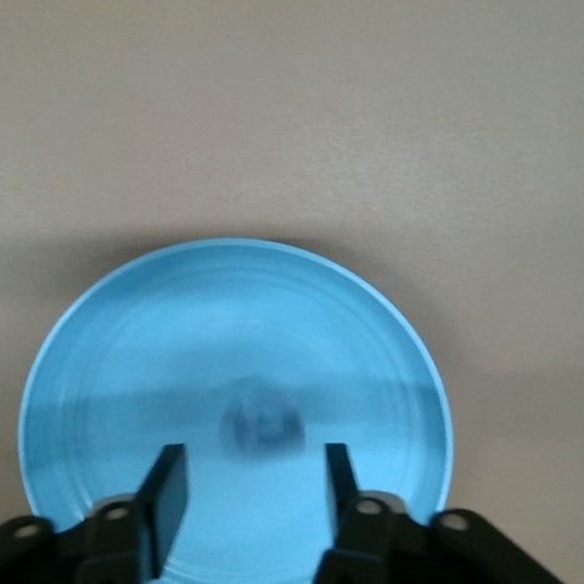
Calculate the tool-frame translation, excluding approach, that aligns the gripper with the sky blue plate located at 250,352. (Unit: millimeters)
It's 6 mm left and 25 mm up.
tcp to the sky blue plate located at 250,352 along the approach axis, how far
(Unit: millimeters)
Looks like 64 mm.
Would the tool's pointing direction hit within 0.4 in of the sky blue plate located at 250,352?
No.
